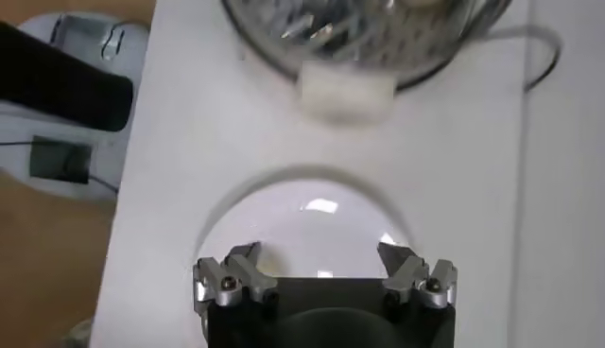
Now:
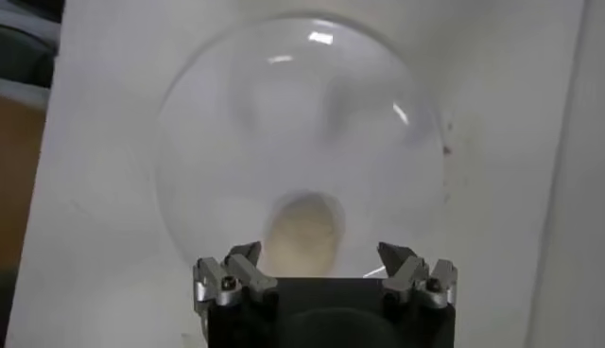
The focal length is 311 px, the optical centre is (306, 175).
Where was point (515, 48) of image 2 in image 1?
[481, 170]
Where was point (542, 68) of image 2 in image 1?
[504, 184]
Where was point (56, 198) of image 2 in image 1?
[117, 319]
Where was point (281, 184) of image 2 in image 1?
hidden
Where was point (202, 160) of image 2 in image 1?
hidden
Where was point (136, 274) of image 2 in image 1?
out of view
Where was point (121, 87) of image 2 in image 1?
[168, 226]
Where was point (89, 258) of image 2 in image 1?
out of view
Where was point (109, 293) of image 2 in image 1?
out of view
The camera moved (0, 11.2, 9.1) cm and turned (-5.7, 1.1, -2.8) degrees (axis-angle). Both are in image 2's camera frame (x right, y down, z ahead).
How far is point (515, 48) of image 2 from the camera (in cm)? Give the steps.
Same point in image 1: (481, 170)
Lens distortion: small
With the camera's turn undone = (481, 170) rotated by (5.7, -1.1, 2.8) degrees = (475, 148)
Disparity in y = 148 − 48 = 100 px
Pixels from centre = 148 − 175 = -27 px
Depth = (focal length × move down − pixels from centre × move ahead) ÷ disparity = (311 × 11.2 − (-27) × 9.1) ÷ 100 = (3483.2 − (-245.7)) ÷ 100 = 3728.9 ÷ 100 = 37.3 cm
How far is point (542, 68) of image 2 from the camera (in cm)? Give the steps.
Same point in image 1: (504, 184)
Lens distortion: small
With the camera's turn undone = (504, 184) rotated by (5.7, -1.1, 2.8) degrees = (496, 163)
Disparity in y = 163 − 68 = 95 px
Pixels from centre = 163 − 175 = -12 px
Depth = (focal length × move down − pixels from centre × move ahead) ÷ disparity = (311 × 11.2 − (-12) × 9.1) ÷ 95 = (3483.2 − (-109.2)) ÷ 95 = 3592.4 ÷ 95 = 37.8 cm
